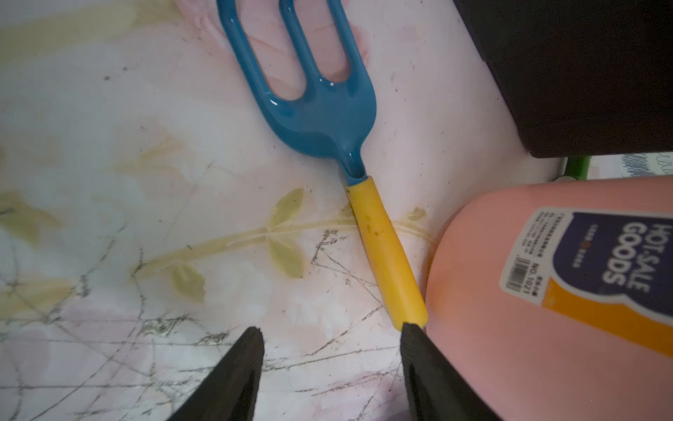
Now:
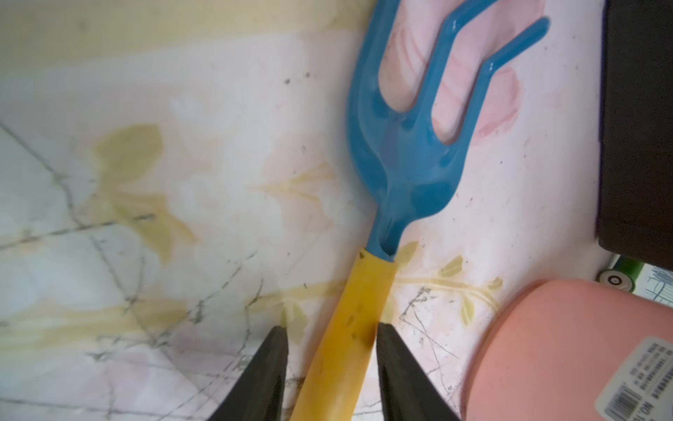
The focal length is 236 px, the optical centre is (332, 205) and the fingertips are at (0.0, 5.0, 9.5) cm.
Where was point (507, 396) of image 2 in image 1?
[444, 309]
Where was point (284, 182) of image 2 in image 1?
[134, 160]
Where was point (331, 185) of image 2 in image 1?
[184, 154]
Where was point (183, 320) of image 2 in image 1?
[70, 295]
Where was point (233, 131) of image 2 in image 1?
[67, 127]
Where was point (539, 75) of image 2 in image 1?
[379, 16]
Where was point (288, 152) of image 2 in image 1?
[129, 134]
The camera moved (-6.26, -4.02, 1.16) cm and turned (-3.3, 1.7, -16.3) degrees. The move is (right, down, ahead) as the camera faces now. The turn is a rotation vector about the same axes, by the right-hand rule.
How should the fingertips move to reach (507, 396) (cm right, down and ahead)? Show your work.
Match in image 1: (444, 309)
Lens distortion: small
Without the rotation = (444, 309) rotated by (3.3, -1.7, 16.3) degrees = (402, 317)
Shift in x = 402 - 507 = -105 px
Pixels from centre = 402 - 332 = 70 px
Depth = (focal length × move right - pixels from centre × move ahead) / shift = (236 × (-6.26) - 70 × 1.16) / (-105) = (-1477.36 - 81.2) / (-105) = -1558.56 / (-105) = 14.8 cm
Right of the camera ≈ 11.0 cm
Down from the camera ≈ 11.2 cm
From the fingertips = (right, down, depth) - fingertips = (11.0, 11.2, 14.8) - (0.0, 5.0, 9.5) = (11.0, 6.2, 5.3) cm
Is that point where the fingertips would close? no
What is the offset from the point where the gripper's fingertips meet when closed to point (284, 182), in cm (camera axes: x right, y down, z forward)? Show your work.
Match in image 1: (134, 160)
Lens distortion: small
Without the rotation = (134, 160) rotated by (3.3, -1.7, 16.3) degrees = (141, 87)
Shift in x = 141 - 284 = -143 px
Pixels from centre = 141 - 332 = -191 px
Depth = (focal length × move right - pixels from centre × move ahead) / shift = (236 × (-6.26) - (-191) × 1.16) / (-143) = (-1477.36 - (-221.56)) / (-143) = -1255.8 / (-143) = 8.8 cm
Right of the camera = (x - centre x) × depth / focal length = (284 - 332) × 8.8 / 236 = -1.8 cm
Down from the camera = (y - centre y) × depth / focal length = (182 - 205) × 8.8 / 236 = -0.9 cm
From the fingertips = (right, down, depth) - fingertips = (-1.8, -0.9, 8.8) - (0.0, 5.0, 9.5) = (-1.8, -5.9, -0.7) cm
Is that point where the fingertips would close? no
